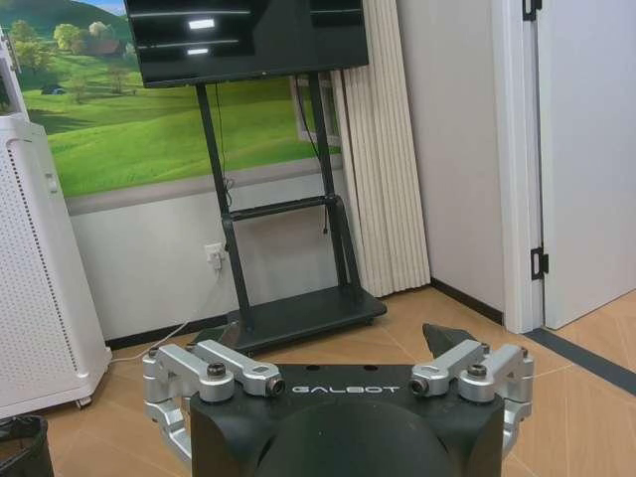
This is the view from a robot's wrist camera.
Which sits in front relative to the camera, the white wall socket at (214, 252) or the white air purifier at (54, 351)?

The white air purifier is closer to the camera.

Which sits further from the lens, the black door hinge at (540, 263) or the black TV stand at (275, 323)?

My answer is the black TV stand.

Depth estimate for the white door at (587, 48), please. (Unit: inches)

The camera is 54.8 in from the white door at (587, 48).

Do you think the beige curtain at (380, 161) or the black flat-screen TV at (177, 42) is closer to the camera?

Closer: the black flat-screen TV

